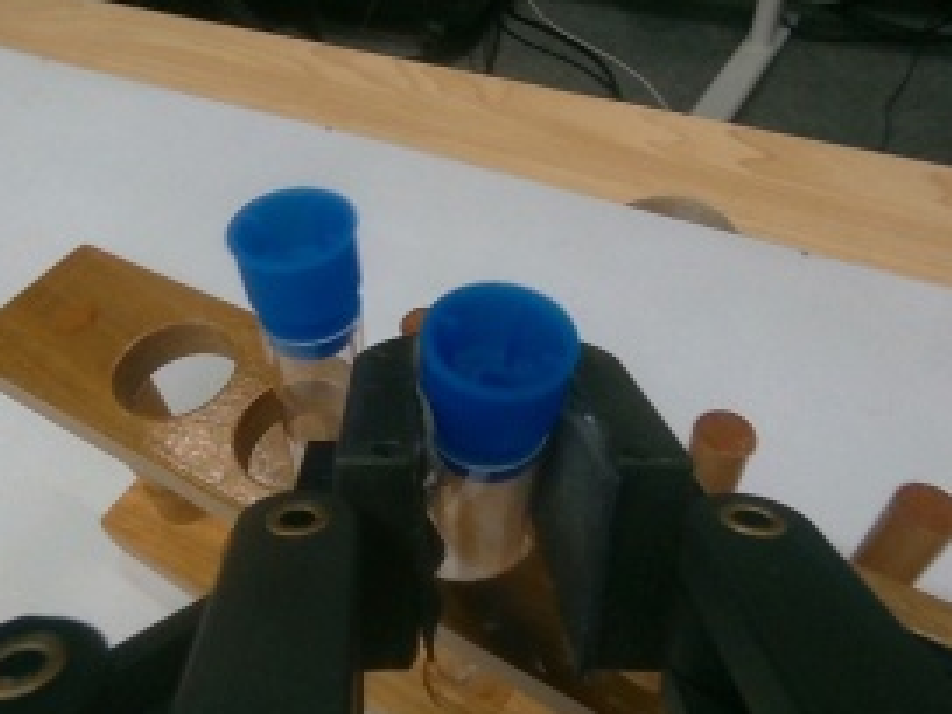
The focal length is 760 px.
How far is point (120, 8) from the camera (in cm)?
50.8
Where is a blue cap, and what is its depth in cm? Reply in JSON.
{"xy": [288, 236], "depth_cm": 9.7}
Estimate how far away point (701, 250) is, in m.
0.262
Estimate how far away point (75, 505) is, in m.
0.224
